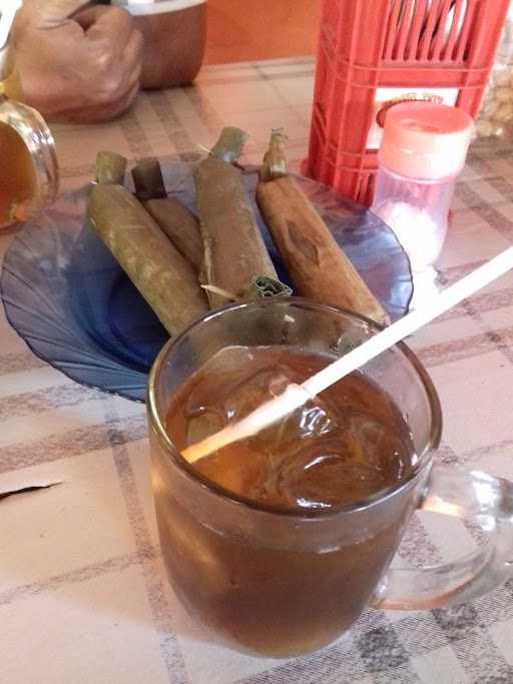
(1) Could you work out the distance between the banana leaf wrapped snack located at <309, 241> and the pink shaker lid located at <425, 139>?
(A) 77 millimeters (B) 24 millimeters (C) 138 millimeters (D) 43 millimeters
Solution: (A)
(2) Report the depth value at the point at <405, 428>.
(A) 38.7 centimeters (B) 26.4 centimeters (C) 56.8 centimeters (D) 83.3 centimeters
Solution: (A)
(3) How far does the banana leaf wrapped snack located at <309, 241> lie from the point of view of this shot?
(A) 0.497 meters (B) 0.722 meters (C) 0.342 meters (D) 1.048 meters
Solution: (A)
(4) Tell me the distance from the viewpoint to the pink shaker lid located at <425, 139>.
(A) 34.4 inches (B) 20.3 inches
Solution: (B)
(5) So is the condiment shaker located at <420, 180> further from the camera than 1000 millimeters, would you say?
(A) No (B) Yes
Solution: (A)
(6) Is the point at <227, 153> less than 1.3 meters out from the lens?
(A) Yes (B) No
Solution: (A)
